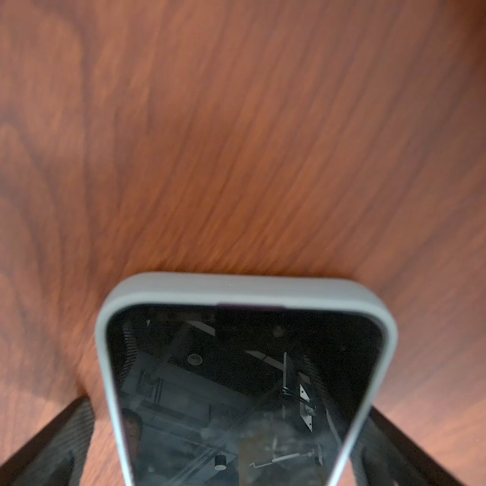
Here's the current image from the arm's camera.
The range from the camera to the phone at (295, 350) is seven centimetres.
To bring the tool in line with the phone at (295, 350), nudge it right.
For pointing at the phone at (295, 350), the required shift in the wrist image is up.
